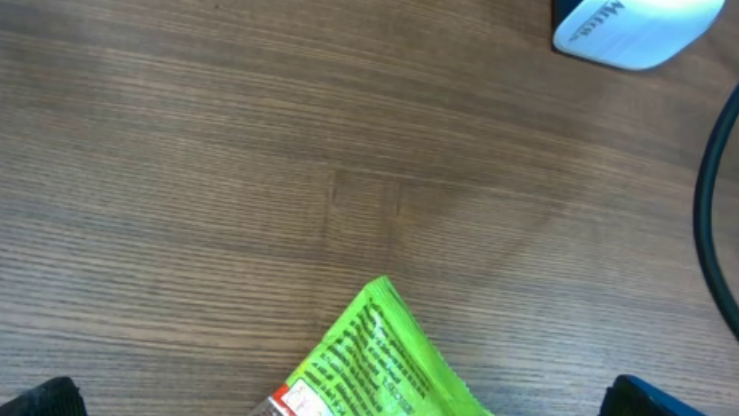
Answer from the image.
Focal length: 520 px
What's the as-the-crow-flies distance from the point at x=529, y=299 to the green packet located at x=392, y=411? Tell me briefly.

~112 millimetres

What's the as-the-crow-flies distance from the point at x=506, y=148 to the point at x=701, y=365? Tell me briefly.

~184 millimetres

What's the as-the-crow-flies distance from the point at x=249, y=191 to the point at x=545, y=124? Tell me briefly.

~188 millimetres

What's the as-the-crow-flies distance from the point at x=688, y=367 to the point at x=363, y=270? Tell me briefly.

~219 millimetres

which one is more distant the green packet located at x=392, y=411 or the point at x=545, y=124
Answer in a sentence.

The point at x=545, y=124 lies farther out.

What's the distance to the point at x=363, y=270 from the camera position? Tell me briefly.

265 millimetres or so.

